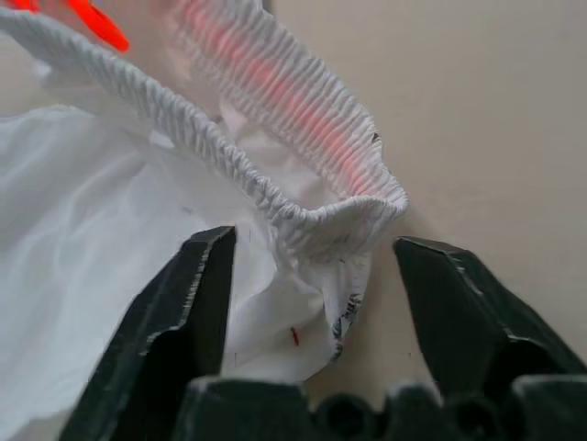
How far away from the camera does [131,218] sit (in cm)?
19.3

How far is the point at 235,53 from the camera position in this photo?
0.422ft

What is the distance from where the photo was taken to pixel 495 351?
62 mm

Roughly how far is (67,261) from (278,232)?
15.6 centimetres

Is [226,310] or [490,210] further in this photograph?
[490,210]

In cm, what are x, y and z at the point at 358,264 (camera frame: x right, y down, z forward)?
(2.2, 1.4, 11.8)

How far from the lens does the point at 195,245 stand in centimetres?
7.7

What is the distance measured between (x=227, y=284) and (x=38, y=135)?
21.8cm

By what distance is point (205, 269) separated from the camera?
0.07 meters

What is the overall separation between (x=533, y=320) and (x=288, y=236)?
0.05 m

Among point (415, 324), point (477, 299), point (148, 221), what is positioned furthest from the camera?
point (148, 221)

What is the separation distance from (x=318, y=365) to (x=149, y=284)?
7.3 centimetres

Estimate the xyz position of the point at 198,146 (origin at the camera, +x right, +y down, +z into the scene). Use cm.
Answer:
(-2.3, -1.9, 9.3)

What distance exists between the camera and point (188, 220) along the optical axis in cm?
17.8

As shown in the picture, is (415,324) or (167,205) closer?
(415,324)

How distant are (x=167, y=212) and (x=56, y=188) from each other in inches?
3.20

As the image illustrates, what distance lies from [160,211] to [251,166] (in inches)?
4.77

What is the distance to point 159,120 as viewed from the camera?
0.311 feet

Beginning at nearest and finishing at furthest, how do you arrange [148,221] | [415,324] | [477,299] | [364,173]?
[477,299] → [415,324] → [364,173] → [148,221]

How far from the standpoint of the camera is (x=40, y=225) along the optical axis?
0.21 metres

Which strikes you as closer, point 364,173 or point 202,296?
point 202,296

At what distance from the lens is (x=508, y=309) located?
0.06 metres

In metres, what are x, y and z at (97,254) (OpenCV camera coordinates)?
(-0.099, 0.018, 0.187)
